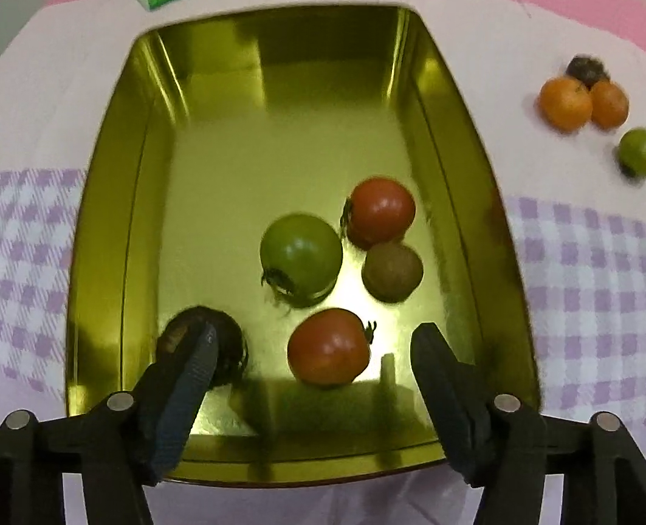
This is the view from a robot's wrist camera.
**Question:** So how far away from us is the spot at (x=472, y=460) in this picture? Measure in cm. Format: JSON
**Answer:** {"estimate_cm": 6.7}

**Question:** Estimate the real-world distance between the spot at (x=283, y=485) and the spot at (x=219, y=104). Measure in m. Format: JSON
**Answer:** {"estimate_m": 0.208}

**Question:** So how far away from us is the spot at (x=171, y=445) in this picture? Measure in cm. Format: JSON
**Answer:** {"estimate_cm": 7.4}

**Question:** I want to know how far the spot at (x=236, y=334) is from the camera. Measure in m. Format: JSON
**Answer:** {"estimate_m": 0.150}

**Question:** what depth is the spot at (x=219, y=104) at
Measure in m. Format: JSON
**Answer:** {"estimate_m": 0.212}

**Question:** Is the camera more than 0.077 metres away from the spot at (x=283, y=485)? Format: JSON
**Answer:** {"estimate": true}

